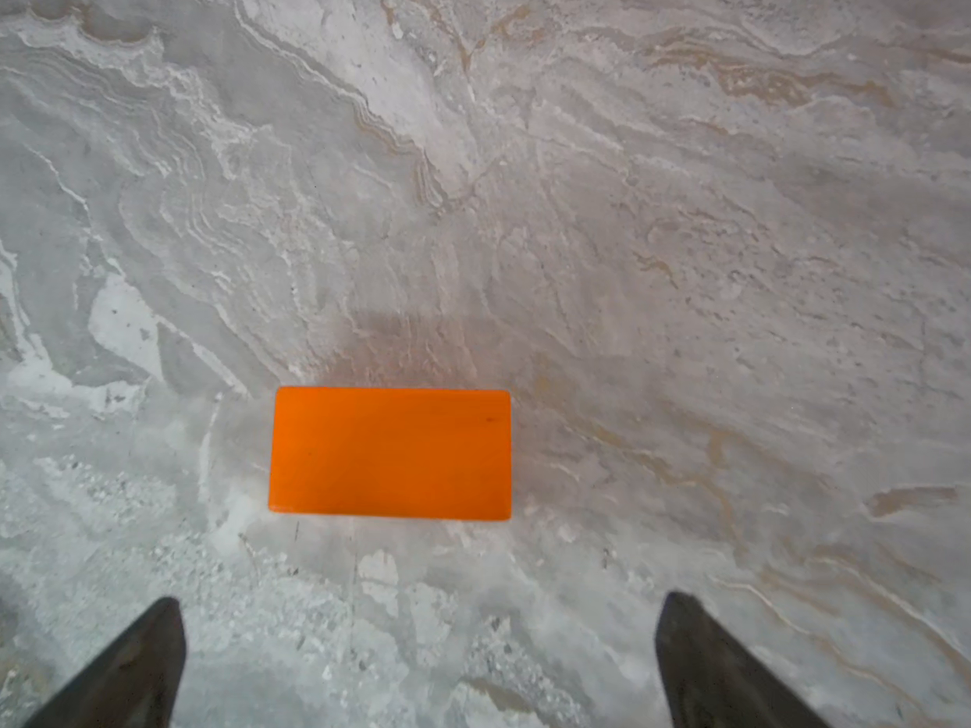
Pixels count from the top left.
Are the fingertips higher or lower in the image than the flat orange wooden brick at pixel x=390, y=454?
Lower.
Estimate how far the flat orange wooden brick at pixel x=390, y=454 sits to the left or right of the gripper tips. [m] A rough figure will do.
0.01 m to the left.
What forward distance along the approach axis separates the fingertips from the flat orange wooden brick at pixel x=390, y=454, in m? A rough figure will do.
Approximately 0.04 m.
